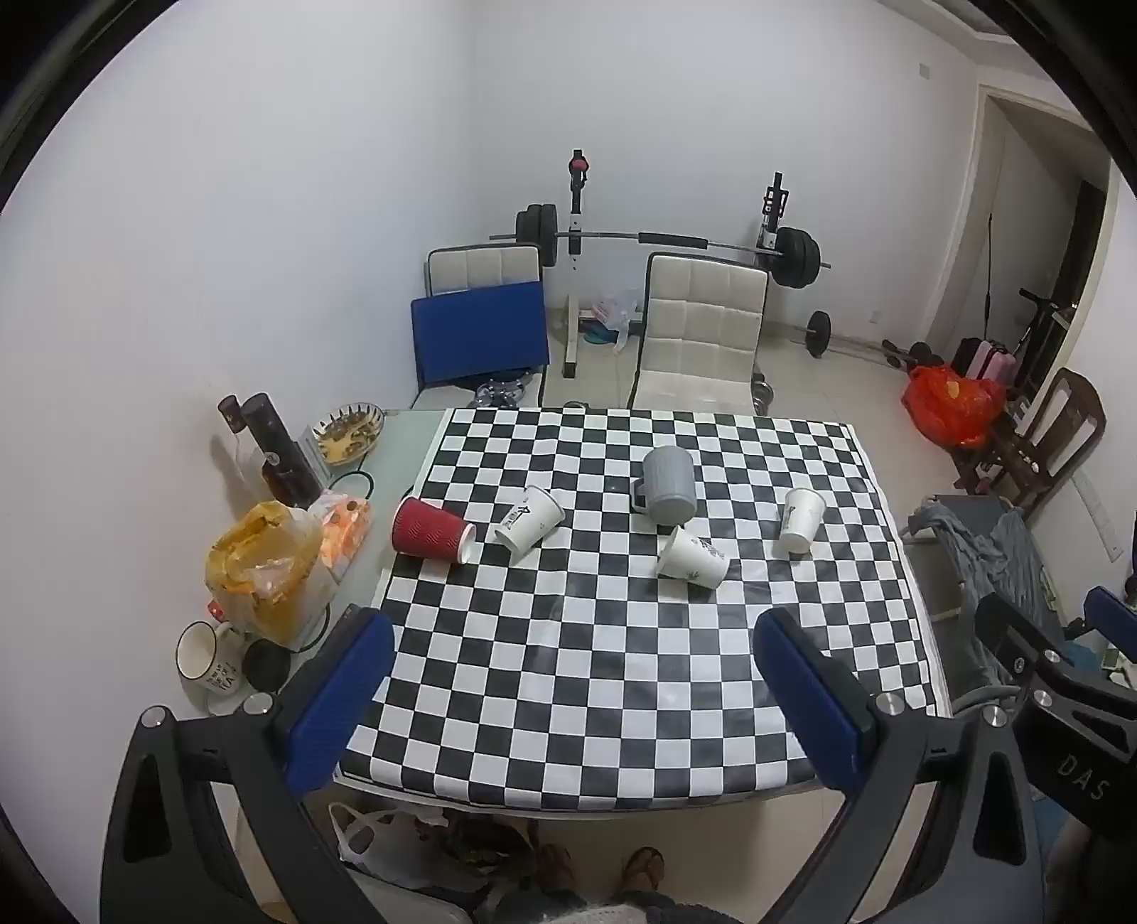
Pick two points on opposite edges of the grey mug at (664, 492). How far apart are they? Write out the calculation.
True span ~ 12.5 cm
Edge pixels: (664, 446), (664, 525)
Span in the image = 525 - 446 = 79 px
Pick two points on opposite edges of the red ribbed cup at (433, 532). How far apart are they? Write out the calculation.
True span ~ 7.4 cm
Edge pixels: (427, 558), (440, 509)
Span in the image = sqrt((440 - 427)**2 + (558 - 509)**2) = 51 px
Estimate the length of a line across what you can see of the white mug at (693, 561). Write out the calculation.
True span ~ 6.2 cm
Edge pixels: (684, 580), (705, 541)
Span in the image = sqrt((705 - 684)**2 + (580 - 541)**2) = 44 px
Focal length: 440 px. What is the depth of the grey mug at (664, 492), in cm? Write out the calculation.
Distance from the camera = focal length * true span / span in the image = 440 * 12.5 / 79 = 69.6 cm
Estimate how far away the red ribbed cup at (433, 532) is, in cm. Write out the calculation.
Distance from the camera = focal length * true span / span in the image = 440 * 7.4 / 51 = 63.8 cm
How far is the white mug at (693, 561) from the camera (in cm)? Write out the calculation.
Distance from the camera = focal length * true span / span in the image = 440 * 6.2 / 44 = 62.0 cm
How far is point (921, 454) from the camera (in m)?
1.844
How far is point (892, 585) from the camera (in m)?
0.593
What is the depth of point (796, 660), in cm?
9.0
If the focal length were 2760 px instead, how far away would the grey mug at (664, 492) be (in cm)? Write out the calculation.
Distance from the camera = focal length * true span / span in the image = 2760 * 12.5 / 79 = 436.7 cm
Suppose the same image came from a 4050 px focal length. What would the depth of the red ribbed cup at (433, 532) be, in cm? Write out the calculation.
Distance from the camera = focal length * true span / span in the image = 4050 * 7.4 / 51 = 587.6 cm
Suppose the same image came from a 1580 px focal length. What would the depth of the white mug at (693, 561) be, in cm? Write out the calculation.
Distance from the camera = focal length * true span / span in the image = 1580 * 6.2 / 44 = 222.6 cm
